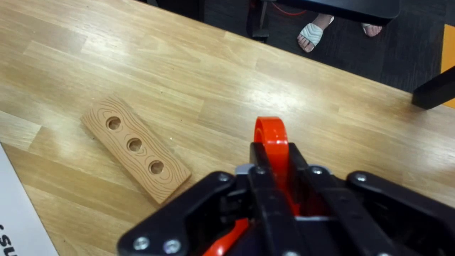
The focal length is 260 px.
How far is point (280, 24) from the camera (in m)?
1.146
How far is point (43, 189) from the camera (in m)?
0.224
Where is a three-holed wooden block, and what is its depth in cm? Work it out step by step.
Position in the image: (145, 155)
Edges: (96, 105), (176, 190)
Span in the image = √((176 − 96)² + (190 − 105)²) = 117 px
Actual span ≈ 11.0 cm
Distance = focal length × actual span / span in the image = 260 × 11.0 / 117 = 24.4 cm
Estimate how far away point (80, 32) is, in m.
0.278
